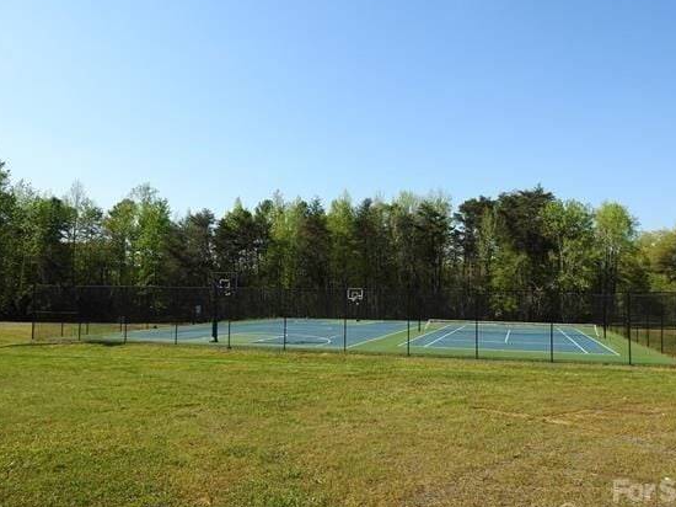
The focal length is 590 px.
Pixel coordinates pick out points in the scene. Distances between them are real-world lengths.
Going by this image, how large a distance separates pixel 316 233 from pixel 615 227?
3095 centimetres

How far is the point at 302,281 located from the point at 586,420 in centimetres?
5420

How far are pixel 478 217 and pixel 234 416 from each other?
5634 cm

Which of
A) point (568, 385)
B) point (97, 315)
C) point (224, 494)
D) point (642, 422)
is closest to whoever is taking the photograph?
point (224, 494)

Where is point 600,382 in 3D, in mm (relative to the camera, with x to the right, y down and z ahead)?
(6001, 2939, 13480)

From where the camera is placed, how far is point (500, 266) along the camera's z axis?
57.5m

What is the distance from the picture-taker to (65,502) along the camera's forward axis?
201 inches

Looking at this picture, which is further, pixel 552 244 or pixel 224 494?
pixel 552 244

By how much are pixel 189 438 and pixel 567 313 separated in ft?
148

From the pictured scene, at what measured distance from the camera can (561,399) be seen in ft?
35.7

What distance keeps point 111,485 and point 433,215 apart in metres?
58.5

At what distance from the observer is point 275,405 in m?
9.95

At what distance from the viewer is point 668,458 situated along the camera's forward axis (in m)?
6.62

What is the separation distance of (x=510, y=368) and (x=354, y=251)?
45638 mm

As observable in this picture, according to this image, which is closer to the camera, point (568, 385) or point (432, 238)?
point (568, 385)

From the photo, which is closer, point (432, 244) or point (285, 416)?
point (285, 416)

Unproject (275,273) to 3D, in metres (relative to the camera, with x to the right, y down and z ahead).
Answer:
(-6.57, 2.16, 63.00)

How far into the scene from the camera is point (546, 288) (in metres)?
56.9

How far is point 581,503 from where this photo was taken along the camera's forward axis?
509 centimetres

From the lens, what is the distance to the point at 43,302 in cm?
4185

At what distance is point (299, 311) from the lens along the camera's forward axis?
163 feet

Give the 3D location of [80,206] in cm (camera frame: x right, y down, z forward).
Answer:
(-2645, -485, 6141)

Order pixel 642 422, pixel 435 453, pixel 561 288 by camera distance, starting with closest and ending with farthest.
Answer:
1. pixel 435 453
2. pixel 642 422
3. pixel 561 288
